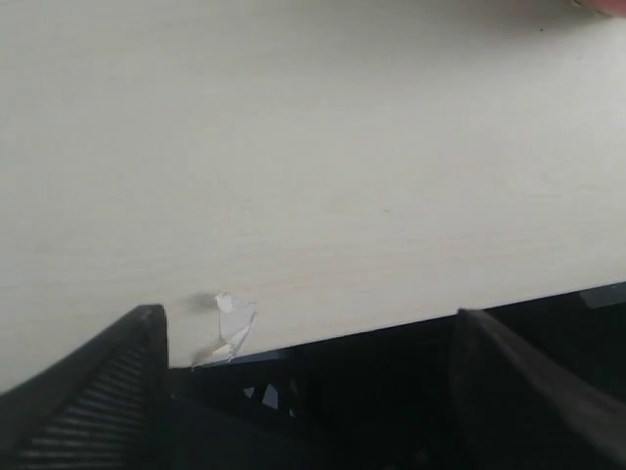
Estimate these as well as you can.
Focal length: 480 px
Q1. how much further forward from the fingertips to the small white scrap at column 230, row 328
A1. 120 mm

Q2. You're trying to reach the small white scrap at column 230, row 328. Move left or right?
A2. left

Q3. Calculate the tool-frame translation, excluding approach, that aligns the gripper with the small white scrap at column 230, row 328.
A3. left by 45 mm, down by 77 mm

